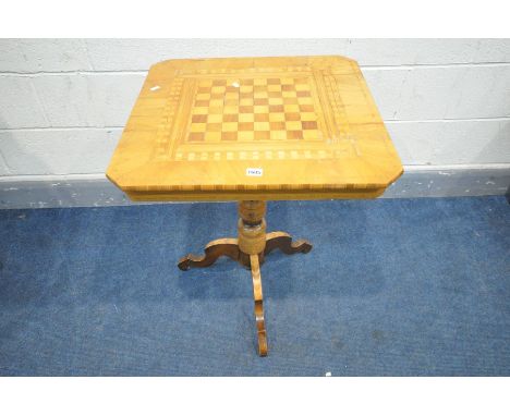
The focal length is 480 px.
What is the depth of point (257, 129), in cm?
93.5
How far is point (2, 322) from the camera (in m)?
1.243
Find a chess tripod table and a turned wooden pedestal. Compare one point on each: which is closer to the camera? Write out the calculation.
Chess tripod table: at (253, 146), depth ~ 89.8 cm
Turned wooden pedestal: at (250, 254), depth ~ 125.4 cm
Comparison: 89.8 < 125.4
Answer: chess tripod table
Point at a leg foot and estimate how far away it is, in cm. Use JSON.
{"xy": [258, 305], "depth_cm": 117.0}
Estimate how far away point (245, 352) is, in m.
1.179
